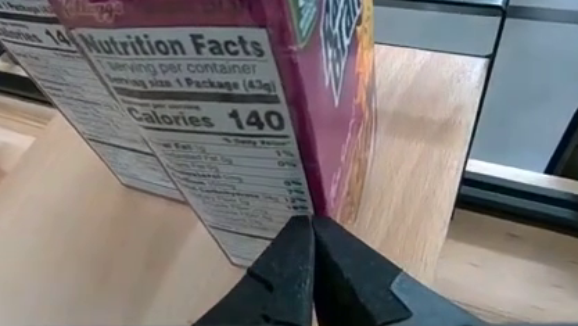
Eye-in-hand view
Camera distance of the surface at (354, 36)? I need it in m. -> Roughly 0.115 m from the viewpoint.
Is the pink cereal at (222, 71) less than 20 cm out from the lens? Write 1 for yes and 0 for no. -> 1
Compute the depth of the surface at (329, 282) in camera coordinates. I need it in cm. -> About 8.4 cm.
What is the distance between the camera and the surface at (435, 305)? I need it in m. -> Roughly 0.065 m from the viewpoint.
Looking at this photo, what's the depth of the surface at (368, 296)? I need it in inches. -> About 2.6 in from the camera.
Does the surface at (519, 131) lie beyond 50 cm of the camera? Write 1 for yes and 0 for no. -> 1
